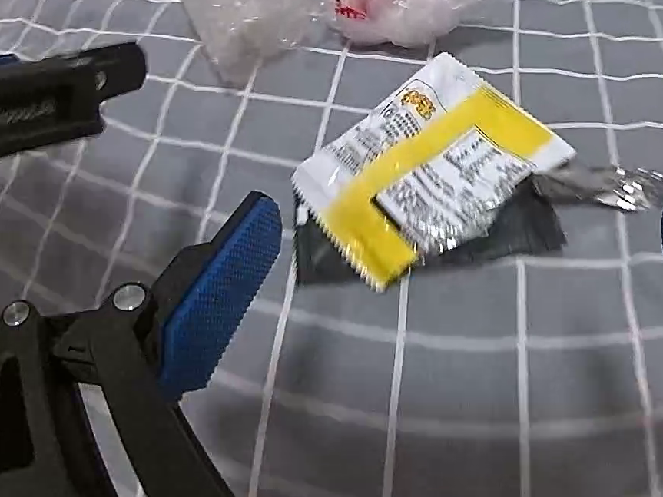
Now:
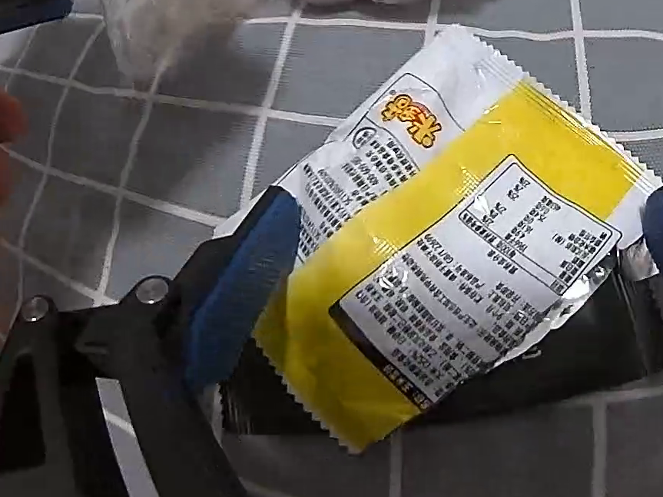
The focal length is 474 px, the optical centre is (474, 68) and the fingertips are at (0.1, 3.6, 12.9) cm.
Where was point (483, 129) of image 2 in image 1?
[458, 111]
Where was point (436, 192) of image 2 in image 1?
[431, 142]
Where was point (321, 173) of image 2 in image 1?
[366, 130]
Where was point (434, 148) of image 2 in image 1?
[430, 119]
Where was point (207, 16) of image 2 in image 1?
[283, 46]
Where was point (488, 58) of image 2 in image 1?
[463, 72]
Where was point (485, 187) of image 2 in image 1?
[459, 141]
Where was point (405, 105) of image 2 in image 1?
[414, 96]
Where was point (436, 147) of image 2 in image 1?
[432, 119]
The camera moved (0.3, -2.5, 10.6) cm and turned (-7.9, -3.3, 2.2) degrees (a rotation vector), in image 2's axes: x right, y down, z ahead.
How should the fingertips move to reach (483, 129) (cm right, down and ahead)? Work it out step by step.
In image 1: (458, 111)
Lens distortion: small
Without the rotation = (458, 111) rotated by (7.9, 3.3, -2.2) degrees = (486, 46)
Parallax in y = 46 - 129 = -83 px
Pixels from centre = 46 - 68 = -22 px
Depth = (focal length · move down - pixels from centre · move ahead) / parallax = (474 · (-2.5) - (-22) · 10.6) / (-83) = (-1185 - (-233.2)) / (-83) = -951.8 / (-83) = 11.5 cm
Right of the camera = (x - centre x) · depth / focal length = (483 - 474) · 11.5 / 474 = 0.2 cm
Down from the camera = (y - centre y) · depth / focal length = (129 - 68) · 11.5 / 474 = 1.5 cm
Offset = (right, down, depth) - fingertips = (0.2, 1.5, 11.5) - (0.1, 3.6, 12.9) = (0.1, -2.1, -1.4) cm
Between the fingers? no
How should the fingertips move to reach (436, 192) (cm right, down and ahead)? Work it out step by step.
In image 1: (431, 142)
Lens distortion: small
Without the rotation = (431, 142) rotated by (7.9, 3.3, -2.2) degrees = (460, 77)
Parallax in y = 77 - 192 = -115 px
Pixels from centre = 77 - 68 = 9 px
Depth = (focal length · move down - pixels from centre · move ahead) / parallax = (474 · (-2.5) - 9 · 10.6) / (-115) = (-1185 - 95.4) / (-115) = -1280.4 / (-115) = 11.1 cm
Right of the camera = (x - centre x) · depth / focal length = (436 - 474) · 11.1 / 474 = -0.9 cm
Down from the camera = (y - centre y) · depth / focal length = (192 - 68) · 11.1 / 474 = 2.9 cm
Offset = (right, down, depth) - fingertips = (-0.9, 2.9, 11.1) - (0.1, 3.6, 12.9) = (-1.0, -0.7, -1.8) cm
Between the fingers? maybe
